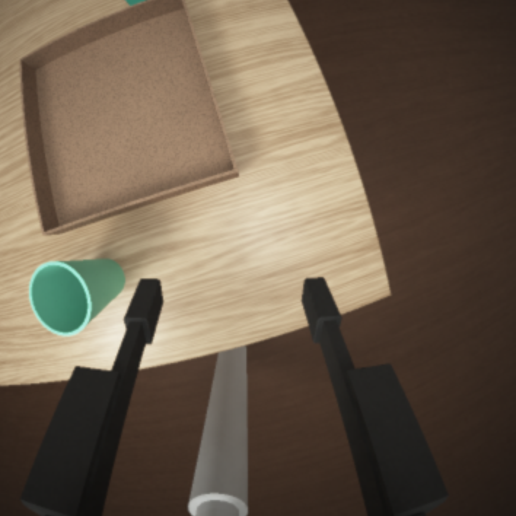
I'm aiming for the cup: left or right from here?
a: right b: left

b

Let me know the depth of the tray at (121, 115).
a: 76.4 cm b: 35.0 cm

b

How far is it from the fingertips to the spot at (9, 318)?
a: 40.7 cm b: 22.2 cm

a

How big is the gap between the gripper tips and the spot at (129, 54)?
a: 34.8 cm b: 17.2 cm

a

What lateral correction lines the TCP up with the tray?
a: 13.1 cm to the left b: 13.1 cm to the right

a

